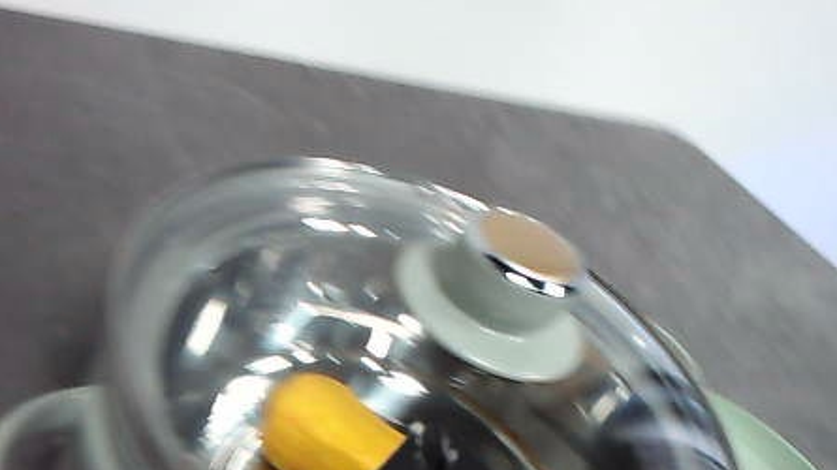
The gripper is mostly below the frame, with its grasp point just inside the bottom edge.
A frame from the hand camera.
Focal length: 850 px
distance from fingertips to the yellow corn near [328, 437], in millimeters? about 216 millimeters
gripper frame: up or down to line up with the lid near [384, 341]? down
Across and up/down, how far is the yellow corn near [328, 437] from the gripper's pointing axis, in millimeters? 42 millimeters to the left; 106 millimeters down
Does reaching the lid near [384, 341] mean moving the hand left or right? left
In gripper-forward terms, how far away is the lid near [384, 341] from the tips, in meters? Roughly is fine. about 0.24 meters
